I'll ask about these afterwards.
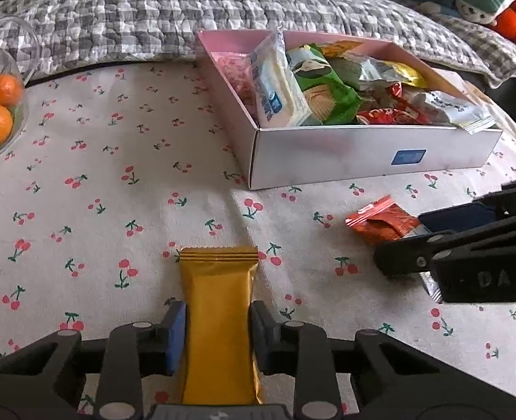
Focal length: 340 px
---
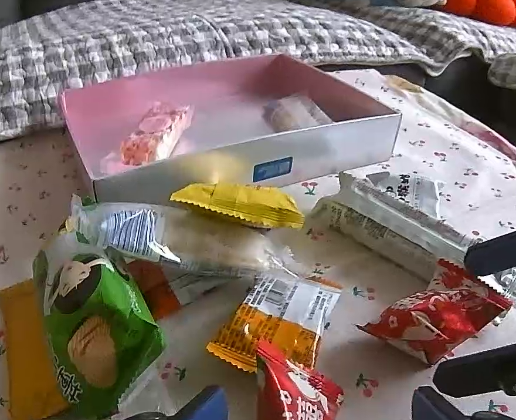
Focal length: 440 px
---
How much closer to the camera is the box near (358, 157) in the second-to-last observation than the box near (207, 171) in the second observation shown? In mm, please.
58 mm
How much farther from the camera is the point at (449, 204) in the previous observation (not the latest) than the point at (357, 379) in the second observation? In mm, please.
47 mm
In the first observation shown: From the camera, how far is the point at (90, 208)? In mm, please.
approximately 203 mm
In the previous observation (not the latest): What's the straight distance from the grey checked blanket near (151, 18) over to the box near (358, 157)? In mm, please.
approximately 268 mm
